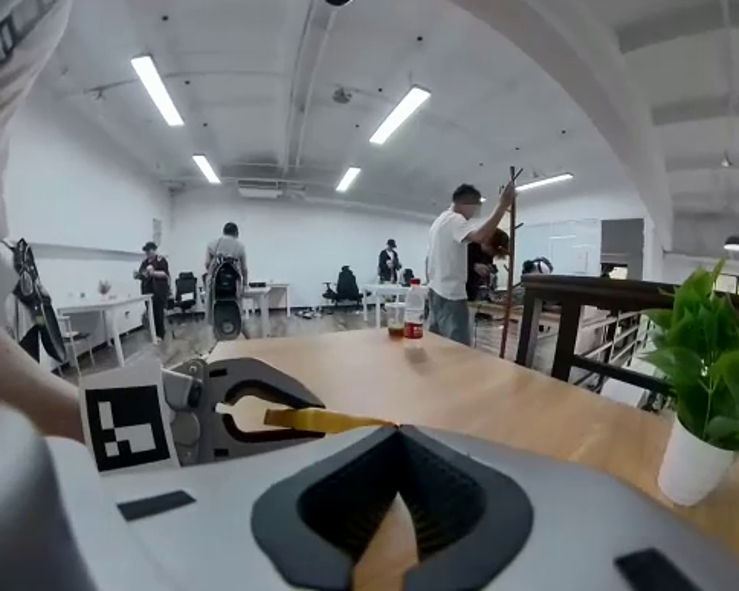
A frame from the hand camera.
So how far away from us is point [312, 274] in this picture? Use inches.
It's 239.2 inches away.
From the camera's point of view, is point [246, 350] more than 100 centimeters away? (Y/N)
N
